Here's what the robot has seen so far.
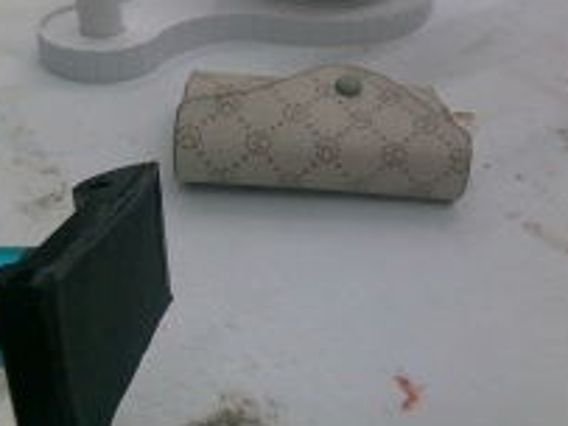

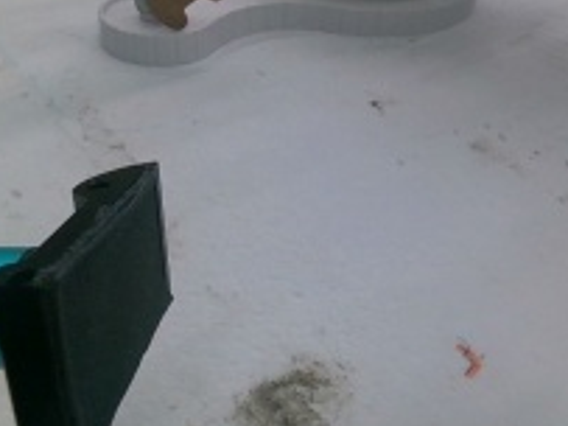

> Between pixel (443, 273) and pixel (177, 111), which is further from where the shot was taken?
Pixel (177, 111).
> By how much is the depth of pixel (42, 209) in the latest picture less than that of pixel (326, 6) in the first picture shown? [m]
0.12 m.
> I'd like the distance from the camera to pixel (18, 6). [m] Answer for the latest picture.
About 0.33 m.
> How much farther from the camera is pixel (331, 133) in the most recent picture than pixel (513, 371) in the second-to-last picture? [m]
0.08 m.
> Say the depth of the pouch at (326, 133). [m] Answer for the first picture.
About 0.22 m.
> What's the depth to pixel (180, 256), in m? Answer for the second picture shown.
About 0.20 m.
